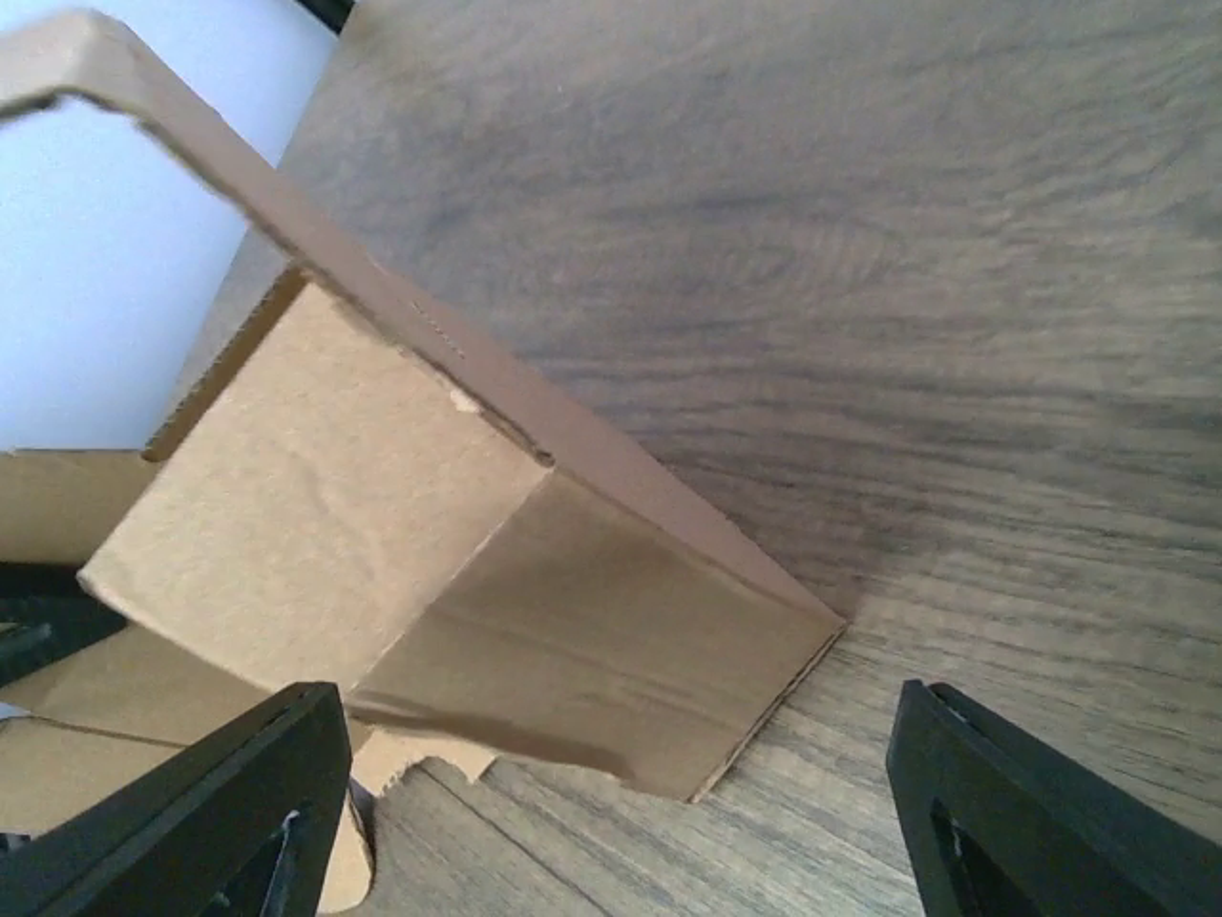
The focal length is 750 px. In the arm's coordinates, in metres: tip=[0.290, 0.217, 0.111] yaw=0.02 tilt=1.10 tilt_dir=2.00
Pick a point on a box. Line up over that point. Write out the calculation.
Box: at (384, 514)
Going straight down, the gripper lands at: (903, 791)
Offset right in the picture ≈ -0.024 m
Offset up in the picture ≈ 0.028 m
Picture right, in the arm's axes = (cos(yaw), sin(yaw)) = (cos(0.02), sin(0.02)) = (1.000, 0.020)
Picture up, in the arm's axes = (-sin(yaw), cos(yaw)) = (-0.020, 1.000)
Move = offset right × picture right + offset up × picture up = -0.024 × (1.000, 0.020) + 0.028 × (-0.020, 1.000) = (-0.025, 0.028) m
Target = tip + move = (0.290, 0.217) + (-0.025, 0.028) = (0.265, 0.245) m
Distance to move = √((-0.025)² + 0.028²) = 0.038 m
Lined up before the move (within 0.02 m)? 0.038 ≥ 0.02, so no
